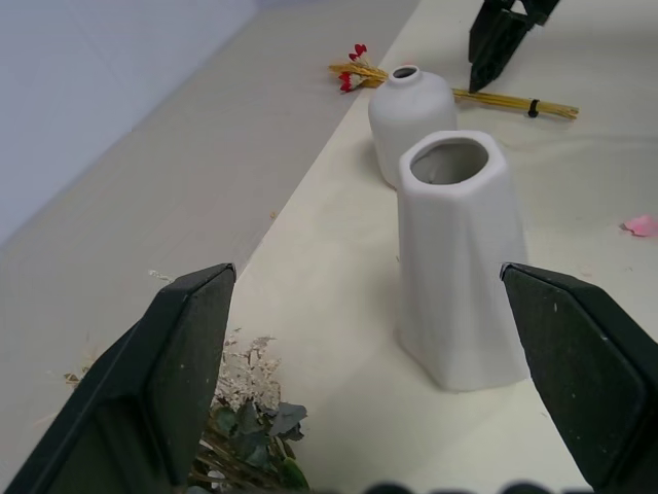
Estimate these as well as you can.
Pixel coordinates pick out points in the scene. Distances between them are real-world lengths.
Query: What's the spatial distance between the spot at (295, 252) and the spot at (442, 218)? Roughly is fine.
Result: 0.22 m
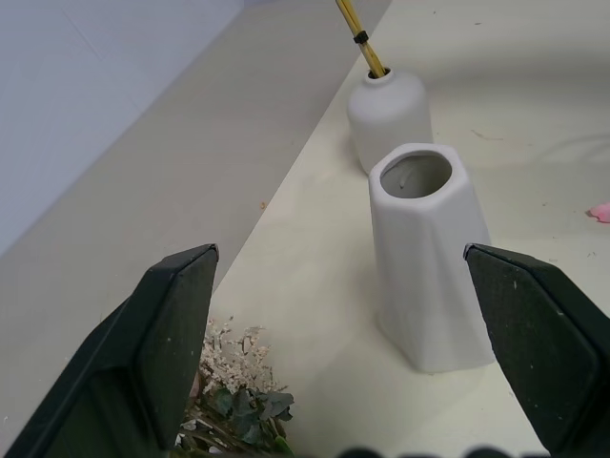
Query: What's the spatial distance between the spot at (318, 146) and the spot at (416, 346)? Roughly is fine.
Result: 0.28 m
